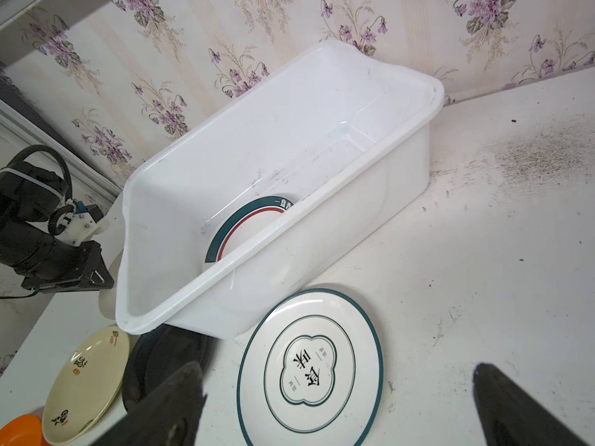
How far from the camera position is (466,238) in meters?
0.329

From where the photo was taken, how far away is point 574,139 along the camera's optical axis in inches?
12.90

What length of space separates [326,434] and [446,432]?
0.120m

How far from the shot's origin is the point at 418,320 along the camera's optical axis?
0.307m

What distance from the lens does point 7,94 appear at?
72.7cm

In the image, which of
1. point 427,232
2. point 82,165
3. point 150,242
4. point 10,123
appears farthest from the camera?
point 82,165

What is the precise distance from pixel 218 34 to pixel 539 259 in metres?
0.606

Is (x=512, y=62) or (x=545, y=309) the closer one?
(x=545, y=309)

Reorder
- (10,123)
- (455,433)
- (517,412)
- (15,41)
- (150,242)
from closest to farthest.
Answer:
(517,412)
(455,433)
(150,242)
(15,41)
(10,123)

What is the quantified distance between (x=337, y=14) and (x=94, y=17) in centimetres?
45.5

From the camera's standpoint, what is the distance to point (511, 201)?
32.6cm

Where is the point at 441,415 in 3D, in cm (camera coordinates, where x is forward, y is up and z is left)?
(25.3, -17.3, -13.8)

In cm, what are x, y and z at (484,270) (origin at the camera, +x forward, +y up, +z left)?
(29.9, -5.2, -21.9)

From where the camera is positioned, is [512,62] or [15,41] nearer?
[512,62]

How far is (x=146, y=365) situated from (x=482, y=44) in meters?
0.718

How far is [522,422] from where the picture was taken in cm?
6.3

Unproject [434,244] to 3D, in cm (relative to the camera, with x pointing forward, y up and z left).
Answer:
(34.5, -2.6, -18.1)

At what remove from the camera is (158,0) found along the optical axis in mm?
520

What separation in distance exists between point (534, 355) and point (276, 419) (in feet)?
0.916

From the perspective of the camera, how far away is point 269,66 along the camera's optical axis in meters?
0.549

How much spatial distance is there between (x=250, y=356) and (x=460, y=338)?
0.833 ft

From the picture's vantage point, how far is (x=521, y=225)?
305 mm
